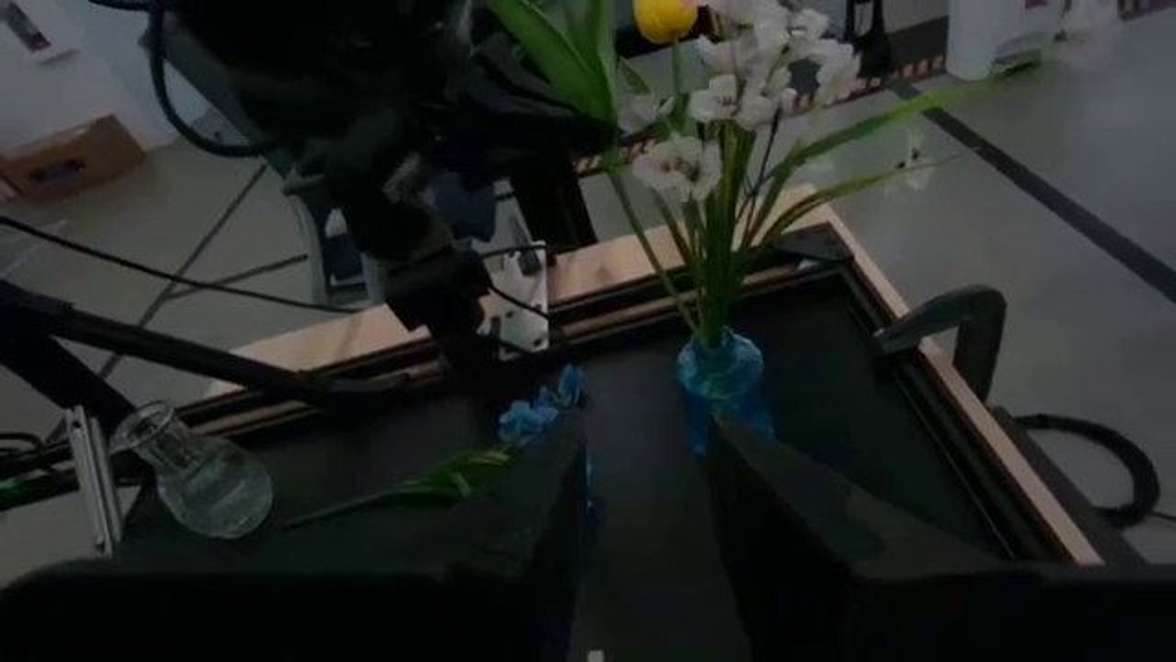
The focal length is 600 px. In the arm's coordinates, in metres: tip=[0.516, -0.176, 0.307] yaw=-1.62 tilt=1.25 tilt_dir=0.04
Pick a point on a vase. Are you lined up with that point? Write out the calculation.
Vase: pixel (723, 376)
Spot straight below the gripper: below the picture
Gap right in the picture ≈ 0.020 m
Gap up in the picture ≈ 0.219 m
Picture right, in the arm's axes = (cos(yaw), sin(yaw)) = (cos(-1.62), sin(-1.62)) = (-0.049, -0.999)
Picture up, in the arm's axes = (-sin(yaw), cos(yaw)) = (0.999, -0.049)
Move = gap right × picture right + gap up × picture up = 0.020 × (-0.049, -0.999) + 0.219 × (0.999, -0.049) = (0.218, -0.031) m
Goal = tip + move = (0.516, -0.176) + (0.218, -0.031) = (0.734, -0.207) m
Length of the move = √(0.218² + (-0.031)²) = 0.220 m
Lined up (within 0.02 m)? 0.220 ≥ 0.02, so no
